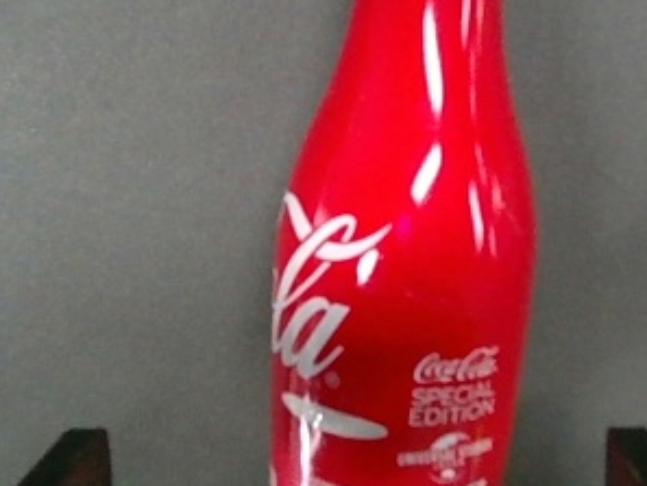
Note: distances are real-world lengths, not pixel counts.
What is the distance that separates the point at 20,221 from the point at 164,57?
51mm

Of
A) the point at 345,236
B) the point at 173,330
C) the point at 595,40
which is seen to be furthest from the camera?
the point at 173,330

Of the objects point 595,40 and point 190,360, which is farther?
point 190,360

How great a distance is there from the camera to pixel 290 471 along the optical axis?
0.522 feet

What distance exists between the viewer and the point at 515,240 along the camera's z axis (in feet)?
0.504

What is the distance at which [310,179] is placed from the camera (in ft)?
0.502

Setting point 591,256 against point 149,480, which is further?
point 149,480

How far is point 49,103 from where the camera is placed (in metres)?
0.194

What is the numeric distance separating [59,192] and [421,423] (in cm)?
10.2

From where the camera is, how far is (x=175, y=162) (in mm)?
196

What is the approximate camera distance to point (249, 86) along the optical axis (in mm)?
190

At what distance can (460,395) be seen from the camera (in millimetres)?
149

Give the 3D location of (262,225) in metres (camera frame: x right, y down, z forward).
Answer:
(-0.014, -0.004, 0.198)

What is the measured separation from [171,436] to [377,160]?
0.101 meters

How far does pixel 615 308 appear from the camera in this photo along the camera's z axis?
19.7 centimetres

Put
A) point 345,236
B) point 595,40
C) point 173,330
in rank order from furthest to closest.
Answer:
point 173,330, point 595,40, point 345,236

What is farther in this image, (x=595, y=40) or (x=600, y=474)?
(x=600, y=474)

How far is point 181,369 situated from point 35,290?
0.127ft

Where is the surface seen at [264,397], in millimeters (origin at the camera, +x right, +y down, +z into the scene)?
(-14, 37, 208)

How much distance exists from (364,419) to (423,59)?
6.4 centimetres

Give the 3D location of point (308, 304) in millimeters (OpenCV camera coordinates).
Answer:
(-2, 10, 148)

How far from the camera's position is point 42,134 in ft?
0.643
